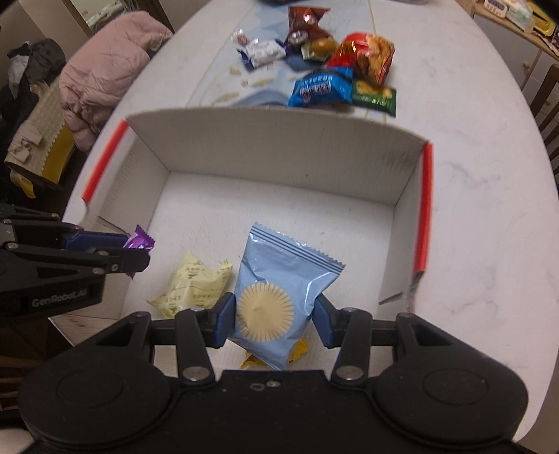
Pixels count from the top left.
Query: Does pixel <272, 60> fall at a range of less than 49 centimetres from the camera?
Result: yes
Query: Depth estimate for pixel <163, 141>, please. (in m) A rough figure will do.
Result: 0.25
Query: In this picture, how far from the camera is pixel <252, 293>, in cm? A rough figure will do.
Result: 14
